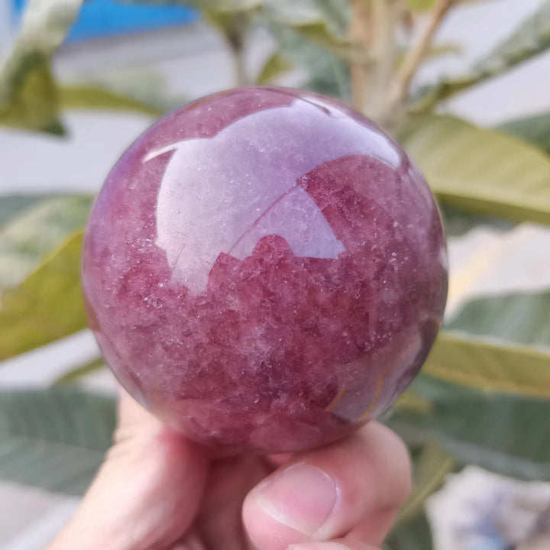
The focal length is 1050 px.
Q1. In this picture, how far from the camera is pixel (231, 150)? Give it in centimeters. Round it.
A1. 17

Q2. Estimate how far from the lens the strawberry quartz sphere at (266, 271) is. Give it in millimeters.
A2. 167

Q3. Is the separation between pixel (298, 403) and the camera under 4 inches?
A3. No

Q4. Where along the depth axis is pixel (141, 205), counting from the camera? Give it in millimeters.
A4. 174

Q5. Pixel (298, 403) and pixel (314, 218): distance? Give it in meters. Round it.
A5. 0.03

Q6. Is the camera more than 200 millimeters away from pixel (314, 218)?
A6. No

